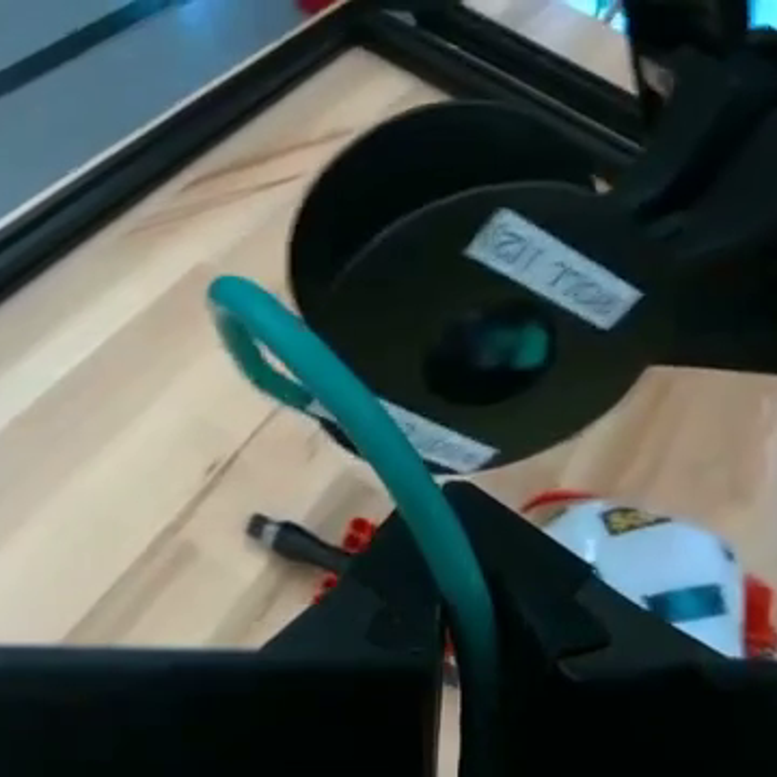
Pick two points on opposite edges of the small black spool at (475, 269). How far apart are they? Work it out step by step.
Real size ≈ 7.2 cm
Edges: (358, 138), (603, 412)
Size in the image = √((603 - 358)² + (412 - 138)²) = 368 px
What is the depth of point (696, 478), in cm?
35.4
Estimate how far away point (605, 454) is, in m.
0.352
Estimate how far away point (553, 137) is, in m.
0.131
